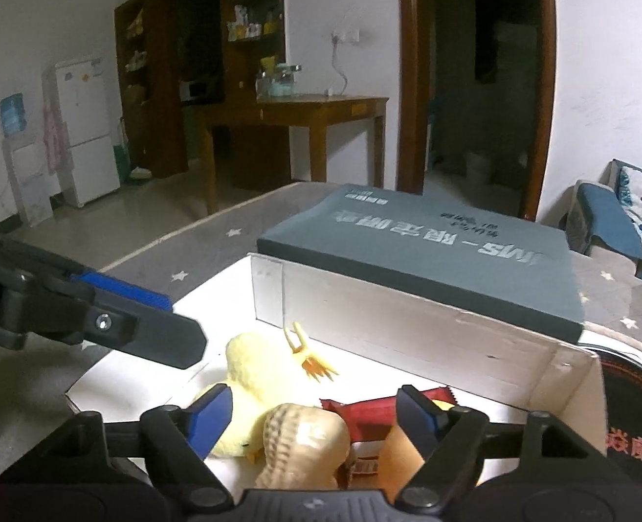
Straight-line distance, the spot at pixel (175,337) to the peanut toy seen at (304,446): 78 millimetres.
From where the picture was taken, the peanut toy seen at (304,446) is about 149 millimetres away.
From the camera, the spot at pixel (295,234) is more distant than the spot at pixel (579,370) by 133 millimetres.
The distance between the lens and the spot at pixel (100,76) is 2606 millimetres.
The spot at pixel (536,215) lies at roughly 1771 millimetres from the camera.
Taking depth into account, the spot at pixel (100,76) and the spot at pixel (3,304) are 3651 millimetres apart.
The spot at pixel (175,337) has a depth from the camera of 122 millimetres.
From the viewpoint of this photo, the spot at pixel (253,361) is 193 millimetres away.
